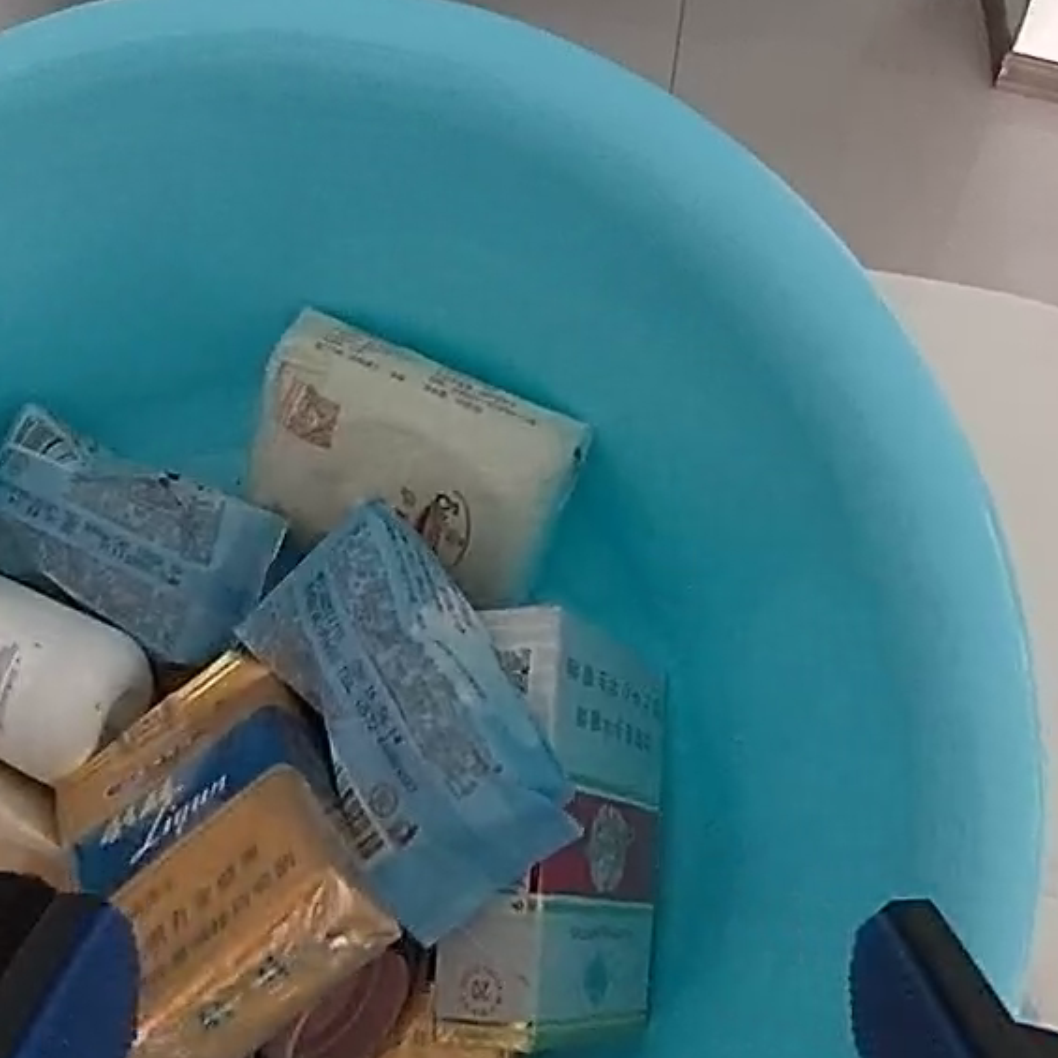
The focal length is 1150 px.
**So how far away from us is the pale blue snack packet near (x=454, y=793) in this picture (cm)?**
Roughly 20.1 cm.

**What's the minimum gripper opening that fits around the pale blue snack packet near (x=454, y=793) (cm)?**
Roughly 3.5 cm.

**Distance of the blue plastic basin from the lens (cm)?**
Roughly 23.3 cm.

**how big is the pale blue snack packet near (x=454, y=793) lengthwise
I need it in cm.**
Roughly 7.7 cm.

